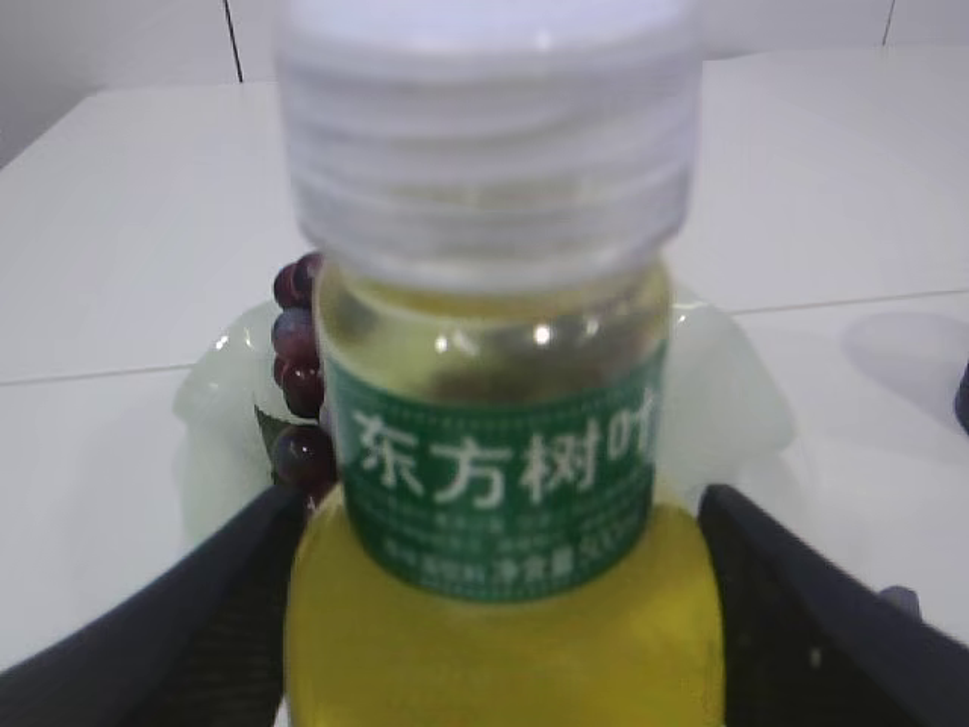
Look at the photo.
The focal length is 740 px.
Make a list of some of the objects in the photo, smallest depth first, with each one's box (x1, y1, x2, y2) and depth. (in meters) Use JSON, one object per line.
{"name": "dark purple object", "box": [271, 307, 318, 367], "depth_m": 0.237}
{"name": "dark purple object", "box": [271, 424, 338, 498], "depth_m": 0.238}
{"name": "purple grape bunch", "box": [271, 253, 338, 503], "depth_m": 0.238}
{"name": "dark purple object", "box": [292, 253, 322, 306], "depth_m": 0.243}
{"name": "dark purple object", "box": [273, 264, 309, 309], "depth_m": 0.248}
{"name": "dark purple object", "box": [282, 365, 324, 420], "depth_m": 0.249}

